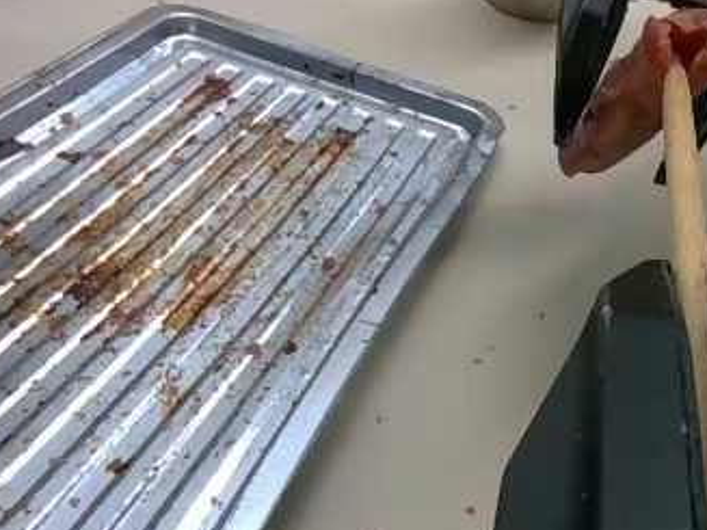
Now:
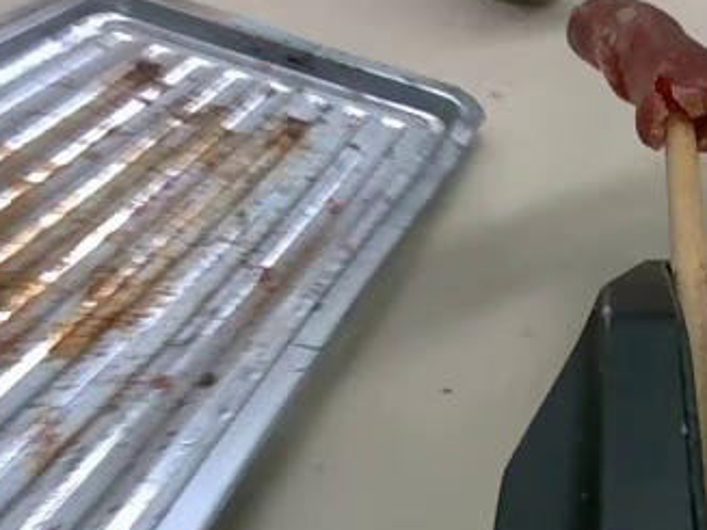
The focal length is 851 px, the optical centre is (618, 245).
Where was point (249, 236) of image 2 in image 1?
[311, 231]
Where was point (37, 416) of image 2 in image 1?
[161, 373]
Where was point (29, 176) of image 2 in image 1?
[129, 178]
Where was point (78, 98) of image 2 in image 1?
[161, 110]
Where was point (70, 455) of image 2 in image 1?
[189, 403]
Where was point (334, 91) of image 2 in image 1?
[374, 105]
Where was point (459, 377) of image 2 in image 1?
[487, 350]
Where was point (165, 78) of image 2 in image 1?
[230, 92]
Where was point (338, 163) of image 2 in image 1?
[380, 168]
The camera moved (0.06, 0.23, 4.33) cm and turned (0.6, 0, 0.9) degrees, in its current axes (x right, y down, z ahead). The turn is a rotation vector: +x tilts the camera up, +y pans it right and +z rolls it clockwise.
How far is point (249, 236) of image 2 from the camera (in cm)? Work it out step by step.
In image 1: (311, 231)
Lens distortion: small
Corrected for the turn = (311, 231) rotated by (-0.6, 0, -0.9) degrees = (311, 245)
Shift in x = 311 − 249 = 62 px
Pixels from centre = 311 − 618 = -307 px
Depth = (focal length × move right − pixels from centre × move ahead) ÷ shift = (851 × 0.06 − (-307) × 4.33) ÷ 62 = (51.06 − (-1329.31)) ÷ 62 = 1380.37 ÷ 62 = 22.3 cm
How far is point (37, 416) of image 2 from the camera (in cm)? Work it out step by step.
In image 1: (161, 373)
Lens distortion: small
Corrected for the turn = (161, 373) rotated by (-0.6, 0, -0.9) degrees = (162, 389)
Shift in x = 162 − 37 = 125 px
Pixels from centre = 162 − 618 = -456 px
Depth = (focal length × move right − pixels from centre × move ahead) ÷ shift = (851 × 0.06 − (-456) × 4.33) ÷ 125 = (51.06 − (-1974.48)) ÷ 125 = 2025.54 ÷ 125 = 16.2 cm
